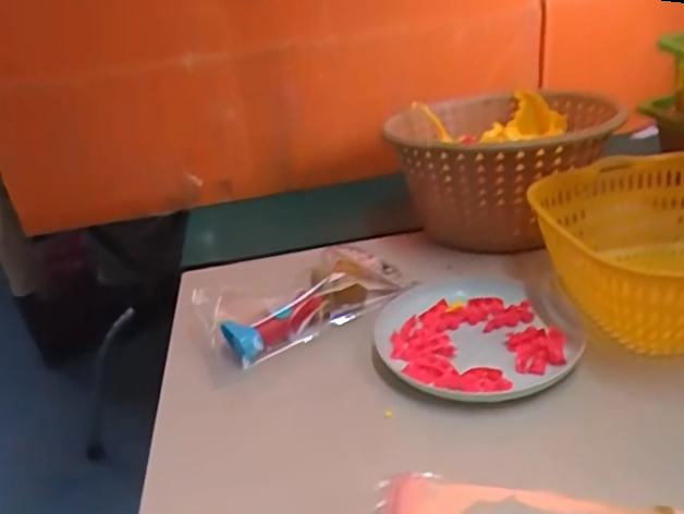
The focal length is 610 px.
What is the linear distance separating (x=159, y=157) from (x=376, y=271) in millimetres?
461

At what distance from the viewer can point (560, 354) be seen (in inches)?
16.79

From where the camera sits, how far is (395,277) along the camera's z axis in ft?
1.755

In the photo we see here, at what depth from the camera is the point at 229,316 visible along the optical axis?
1.684ft

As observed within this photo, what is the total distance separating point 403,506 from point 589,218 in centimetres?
34.1

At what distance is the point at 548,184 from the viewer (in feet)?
1.691

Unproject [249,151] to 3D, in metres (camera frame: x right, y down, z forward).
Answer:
(-0.132, -0.151, 0.882)

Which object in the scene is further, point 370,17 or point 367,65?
point 367,65

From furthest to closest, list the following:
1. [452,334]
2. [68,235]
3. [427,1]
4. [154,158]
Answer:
[68,235] > [154,158] > [427,1] > [452,334]

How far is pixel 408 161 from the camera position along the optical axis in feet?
1.865

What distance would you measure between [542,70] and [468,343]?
0.444m

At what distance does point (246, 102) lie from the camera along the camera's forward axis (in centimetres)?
72.7

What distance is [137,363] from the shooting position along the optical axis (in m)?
1.599

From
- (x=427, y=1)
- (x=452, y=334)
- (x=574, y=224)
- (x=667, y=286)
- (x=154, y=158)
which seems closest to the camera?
(x=667, y=286)

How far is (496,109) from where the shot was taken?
0.678 m

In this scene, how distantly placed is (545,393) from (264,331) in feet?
0.703

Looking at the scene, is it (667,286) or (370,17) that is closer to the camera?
(667,286)

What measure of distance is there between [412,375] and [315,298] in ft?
0.346

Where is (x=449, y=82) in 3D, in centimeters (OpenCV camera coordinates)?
(17.9, -29.2, 102.5)

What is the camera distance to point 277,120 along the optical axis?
826 mm

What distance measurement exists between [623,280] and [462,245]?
211 mm

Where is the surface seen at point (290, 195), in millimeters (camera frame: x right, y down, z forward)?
(-70, -83, 829)

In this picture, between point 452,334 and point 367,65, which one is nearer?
point 452,334
